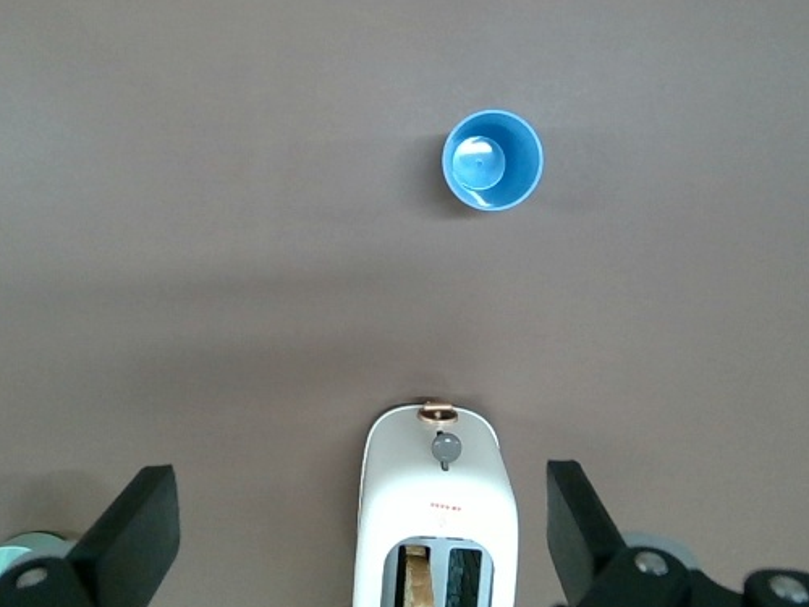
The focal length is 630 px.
Input: Am I to the right of the toaster at 432,518, meaning I should slide left?
Output: no
Input: wrist view, how much up or down to line the jaws with the toaster at 432,518? Tell me briefly.
Output: Around 192 mm down, I think.
Input: If the gripper moves 100 mm in the direction it points, is it still short of the toaster at 432,518, or not?
Output: yes
